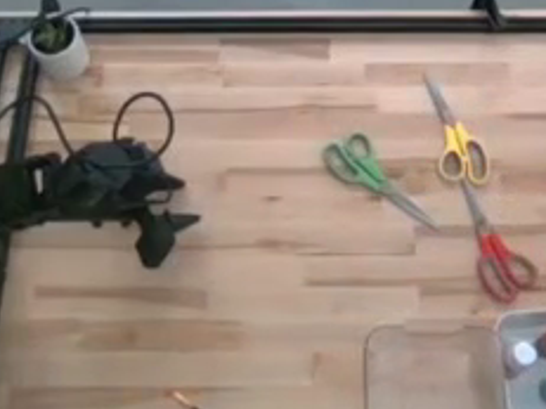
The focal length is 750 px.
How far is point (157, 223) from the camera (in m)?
0.962
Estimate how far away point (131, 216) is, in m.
0.988
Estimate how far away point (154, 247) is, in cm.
94.9
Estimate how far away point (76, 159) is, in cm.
87.0
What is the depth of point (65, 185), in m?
0.896
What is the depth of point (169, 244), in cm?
95.4
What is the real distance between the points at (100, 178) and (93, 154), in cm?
3.2
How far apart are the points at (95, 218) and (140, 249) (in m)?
0.069
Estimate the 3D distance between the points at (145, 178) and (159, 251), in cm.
9.5
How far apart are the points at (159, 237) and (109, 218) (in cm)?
7.5
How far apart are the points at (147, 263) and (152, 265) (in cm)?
1.1
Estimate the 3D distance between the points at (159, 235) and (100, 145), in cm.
14.1
